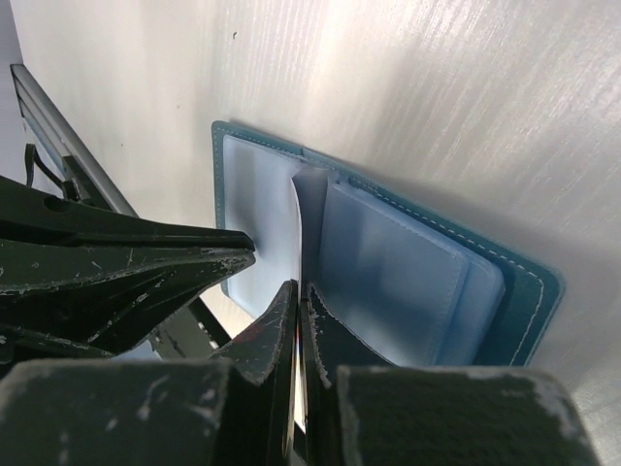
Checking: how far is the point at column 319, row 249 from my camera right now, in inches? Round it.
6 in.
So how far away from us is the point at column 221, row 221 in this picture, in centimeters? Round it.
21 cm.
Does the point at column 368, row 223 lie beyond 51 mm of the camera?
Yes.
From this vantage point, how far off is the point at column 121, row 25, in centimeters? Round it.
24 cm.
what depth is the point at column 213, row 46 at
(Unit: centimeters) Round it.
17 cm.
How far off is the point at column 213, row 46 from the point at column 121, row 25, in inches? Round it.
4 in.
